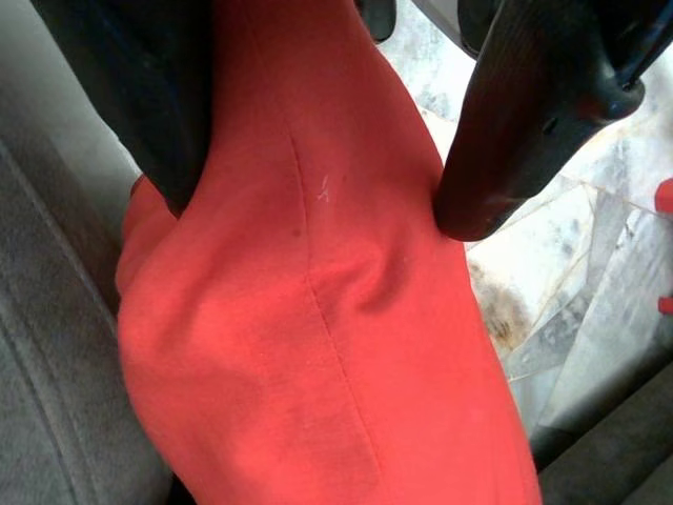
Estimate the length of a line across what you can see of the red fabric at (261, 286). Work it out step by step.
Real span ≈ 7.0 cm
Endpoints: (119, 330), (438, 233)
Apparent span = √((438 − 119)² + (330 − 233)²) = 333 px
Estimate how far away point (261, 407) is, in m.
0.079
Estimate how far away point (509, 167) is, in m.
0.070
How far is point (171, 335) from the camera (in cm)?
7.4
